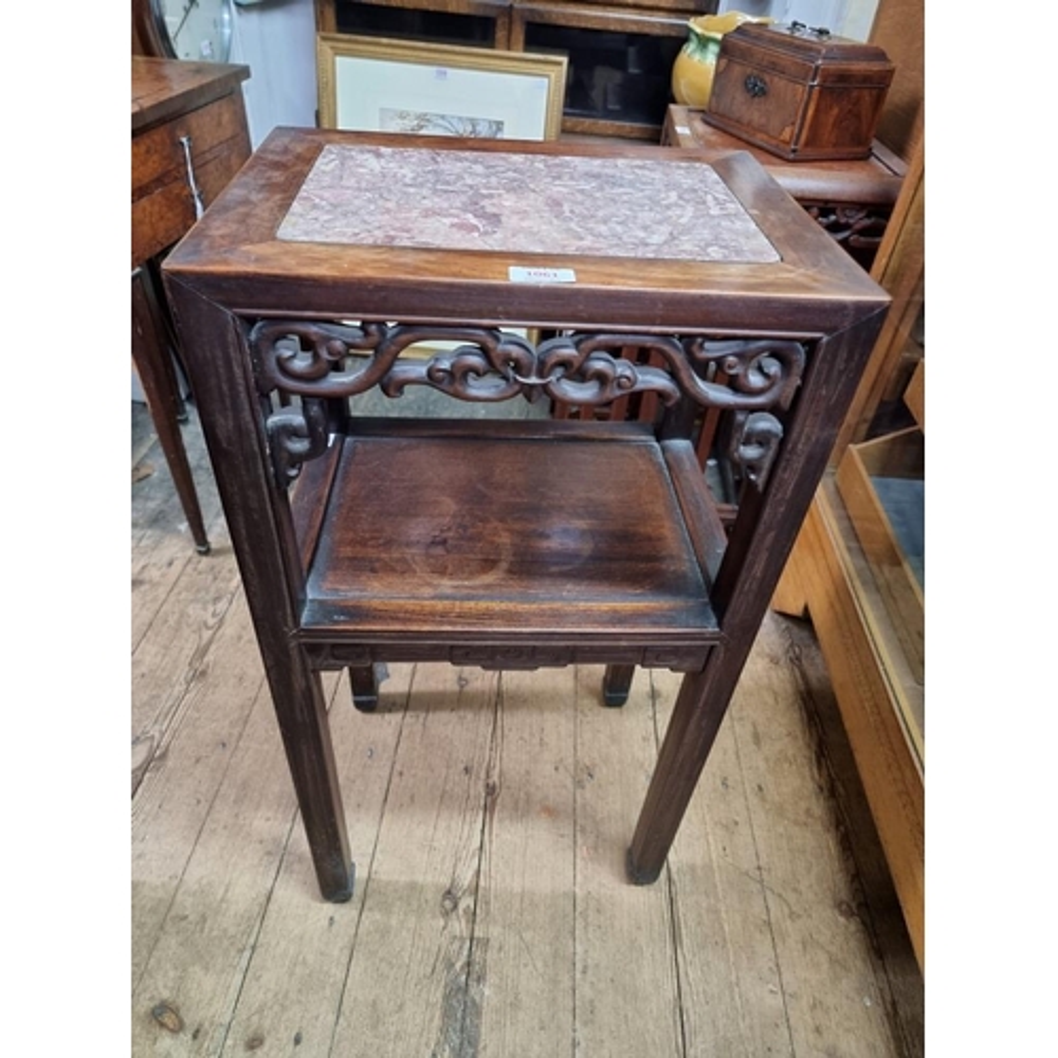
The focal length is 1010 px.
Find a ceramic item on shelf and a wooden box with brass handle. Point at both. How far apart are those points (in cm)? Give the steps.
Ceramic item on shelf: at (703, 56), depth ~ 146.2 cm
Wooden box with brass handle: at (798, 92), depth ~ 125.7 cm
Difference across the image ~ 16.3 cm
Depth difference = 146.2 - 125.7 = 20.5 cm
Total distance = sqrt(difference across the image**2 + depth difference**2) = sqrt(16.3**2 + 20.5**2) = 26.2 cm
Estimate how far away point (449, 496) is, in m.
1.013
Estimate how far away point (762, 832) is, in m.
1.247
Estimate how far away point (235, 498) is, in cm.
82.7
